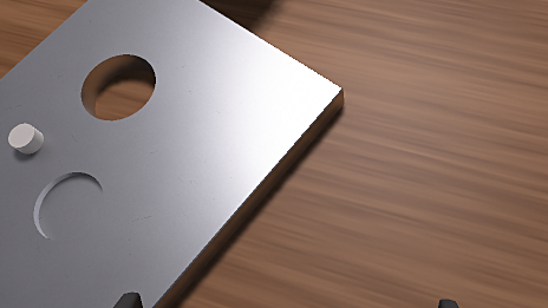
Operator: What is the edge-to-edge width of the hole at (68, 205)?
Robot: 3 cm.
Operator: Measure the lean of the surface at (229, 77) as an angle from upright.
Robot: 90 degrees.
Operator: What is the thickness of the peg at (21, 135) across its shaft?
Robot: 1 cm.
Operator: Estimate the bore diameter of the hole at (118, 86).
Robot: 3 cm.
